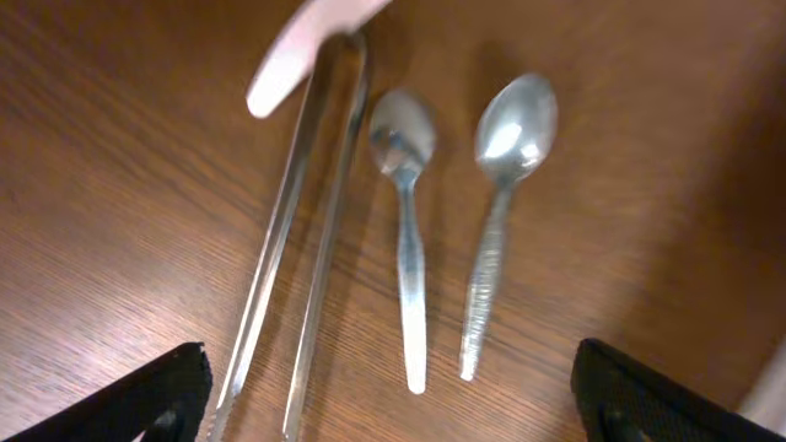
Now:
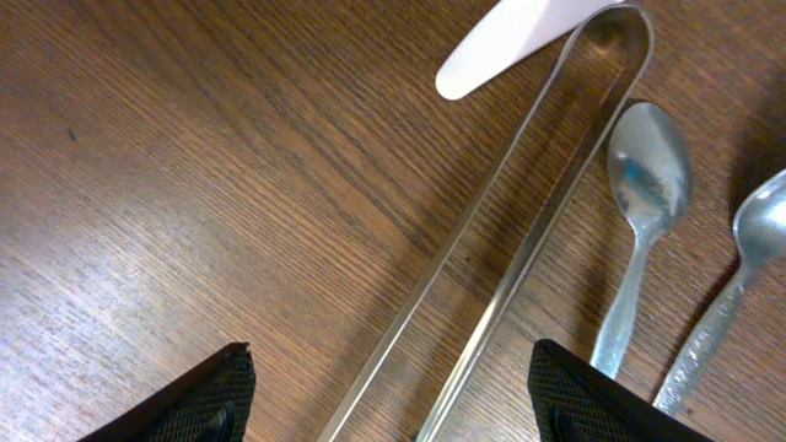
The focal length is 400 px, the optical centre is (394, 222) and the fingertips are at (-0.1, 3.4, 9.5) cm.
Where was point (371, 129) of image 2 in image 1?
[217, 149]
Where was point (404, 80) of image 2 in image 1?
[232, 110]
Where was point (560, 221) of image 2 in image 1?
[348, 182]
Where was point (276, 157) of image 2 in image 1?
[157, 183]
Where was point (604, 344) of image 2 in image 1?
[406, 268]
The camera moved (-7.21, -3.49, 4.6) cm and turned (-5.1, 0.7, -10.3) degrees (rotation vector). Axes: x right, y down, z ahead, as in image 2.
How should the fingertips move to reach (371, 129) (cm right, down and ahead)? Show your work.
Match in image 1: (217, 149)
Lens distortion: small
Corrected for the turn = (217, 149) rotated by (5.1, -0.7, 10.3) degrees = (226, 79)
Disparity in x = 226 - 371 = -145 px
Pixels from centre = 226 - 394 = -168 px
Depth = (focal length × move right - pixels from centre × move ahead) / disparity = (400 × (-7.21) - (-168) × 4.6) / (-145) = (-2884 - (-772.8)) / (-145) = -2111.2 / (-145) = 14.6 cm
Right of the camera = (x - centre x) × depth / focal length = (371 - 394) × 14.6 / 400 = -0.8 cm
Down from the camera = (y - centre y) × depth / focal length = (129 - 222) × 14.6 / 400 = -3.4 cm
From the fingertips = (right, down, depth) - fingertips = (-0.8, -3.4, 14.6) - (-0.1, 3.4, 9.5) = (-0.7, -6.8, 5.1) cm
If I closed now, would that point be between the fingertips? no
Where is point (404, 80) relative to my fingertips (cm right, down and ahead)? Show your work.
Match in image 1: (232, 110)
Lens distortion: small
Corrected for the turn = (232, 110) rotated by (5.1, -0.7, 10.3) degrees = (248, 41)
Disparity in x = 248 - 404 = -156 px
Pixels from centre = 248 - 394 = -146 px
Depth = (focal length × move right - pixels from centre × move ahead) / disparity = (400 × (-7.21) - (-146) × 4.6) / (-156) = (-2884 - (-671.6)) / (-156) = -2212.4 / (-156) = 14.2 cm
Right of the camera = (x - centre x) × depth / focal length = (404 - 394) × 14.2 / 400 = 0.4 cm
Down from the camera = (y - centre y) × depth / focal length = (80 - 222) × 14.2 / 400 = -5.0 cm
From the fingertips = (right, down, depth) - fingertips = (0.4, -5.0, 14.2) - (-0.1, 3.4, 9.5) = (0.5, -8.4, 4.7) cm
If I closed now, would that point be between the fingertips? no
